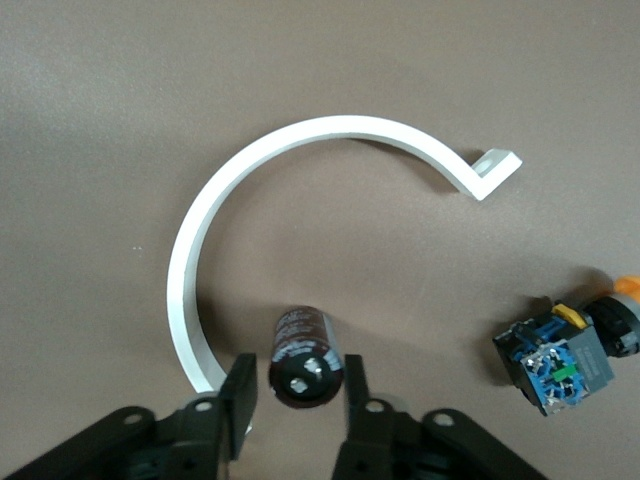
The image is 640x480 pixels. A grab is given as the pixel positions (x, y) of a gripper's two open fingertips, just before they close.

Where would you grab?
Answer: [[246, 122], [290, 183]]

